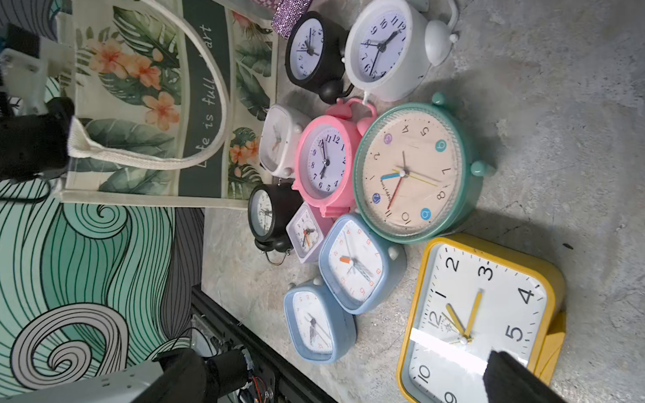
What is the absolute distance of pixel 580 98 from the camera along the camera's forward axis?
0.667ft

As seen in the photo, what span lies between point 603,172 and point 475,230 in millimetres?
97

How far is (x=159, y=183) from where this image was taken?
387 mm

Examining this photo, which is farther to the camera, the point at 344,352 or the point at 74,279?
the point at 74,279

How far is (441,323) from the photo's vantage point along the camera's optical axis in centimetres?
25.3

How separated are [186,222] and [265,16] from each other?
508 millimetres

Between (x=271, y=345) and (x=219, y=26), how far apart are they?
47.6cm

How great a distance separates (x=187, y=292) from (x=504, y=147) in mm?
785

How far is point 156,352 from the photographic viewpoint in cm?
73.4

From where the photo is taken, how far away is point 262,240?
1.416 ft

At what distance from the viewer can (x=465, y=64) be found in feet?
0.877

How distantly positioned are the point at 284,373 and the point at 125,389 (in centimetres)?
21.6

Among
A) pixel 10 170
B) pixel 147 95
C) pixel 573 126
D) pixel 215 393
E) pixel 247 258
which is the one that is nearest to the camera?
pixel 573 126

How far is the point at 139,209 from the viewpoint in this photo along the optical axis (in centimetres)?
68.9

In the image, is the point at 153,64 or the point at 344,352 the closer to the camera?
the point at 344,352

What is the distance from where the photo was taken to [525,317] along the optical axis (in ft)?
0.661

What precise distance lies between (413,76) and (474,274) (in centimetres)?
18.8

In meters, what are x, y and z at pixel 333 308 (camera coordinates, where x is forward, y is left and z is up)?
(0.340, -0.014, -0.120)

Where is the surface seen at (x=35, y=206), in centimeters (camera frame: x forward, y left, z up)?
(58.0, 54.7, -1.0)

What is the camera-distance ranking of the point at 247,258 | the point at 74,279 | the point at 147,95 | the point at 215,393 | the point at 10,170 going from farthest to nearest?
the point at 74,279 > the point at 247,258 > the point at 215,393 > the point at 147,95 > the point at 10,170

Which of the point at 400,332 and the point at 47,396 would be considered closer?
the point at 400,332

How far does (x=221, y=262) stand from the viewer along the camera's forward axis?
0.651m

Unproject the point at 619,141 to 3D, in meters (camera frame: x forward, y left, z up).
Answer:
(0.187, -0.207, 0.039)
